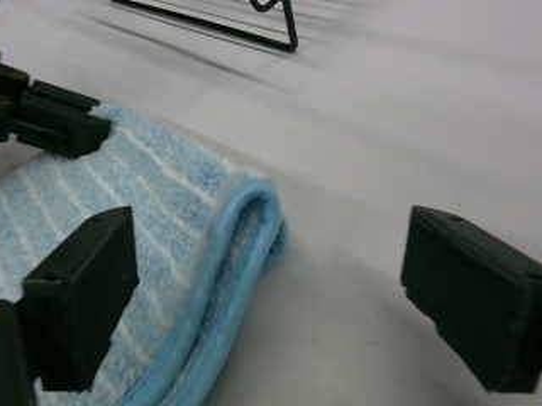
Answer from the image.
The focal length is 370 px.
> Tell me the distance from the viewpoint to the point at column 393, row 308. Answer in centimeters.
I'd say 12.5 cm.
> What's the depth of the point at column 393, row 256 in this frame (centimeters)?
13.5 cm.
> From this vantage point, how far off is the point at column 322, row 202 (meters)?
The depth is 0.152 m.
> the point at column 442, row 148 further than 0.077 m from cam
Yes
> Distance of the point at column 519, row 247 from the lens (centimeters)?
It's about 12.8 cm away.
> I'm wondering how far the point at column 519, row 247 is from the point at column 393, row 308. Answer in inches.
They're about 1.8 in apart.
